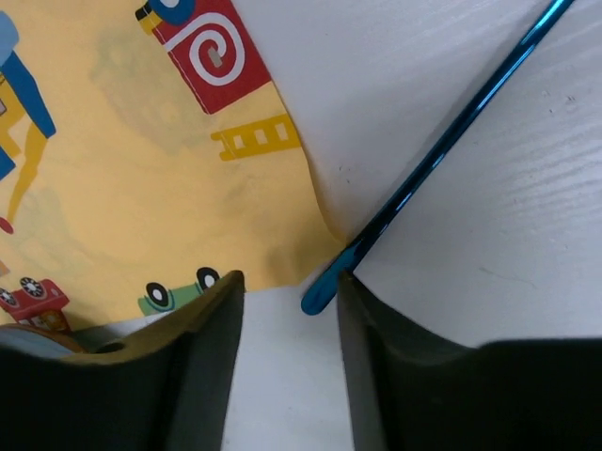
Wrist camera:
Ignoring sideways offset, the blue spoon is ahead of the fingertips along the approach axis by 0.8 cm.
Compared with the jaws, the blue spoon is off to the right.
